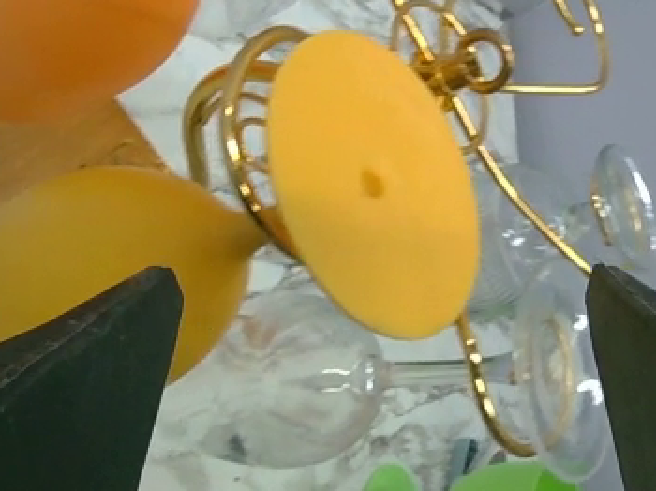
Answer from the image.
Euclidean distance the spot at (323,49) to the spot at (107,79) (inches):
4.9
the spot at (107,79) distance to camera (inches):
10.3
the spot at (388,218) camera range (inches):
6.9
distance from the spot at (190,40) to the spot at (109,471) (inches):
20.1
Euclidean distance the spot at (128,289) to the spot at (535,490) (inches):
20.4
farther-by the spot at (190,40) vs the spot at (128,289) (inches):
17.8
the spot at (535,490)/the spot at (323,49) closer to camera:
spot at (323,49)
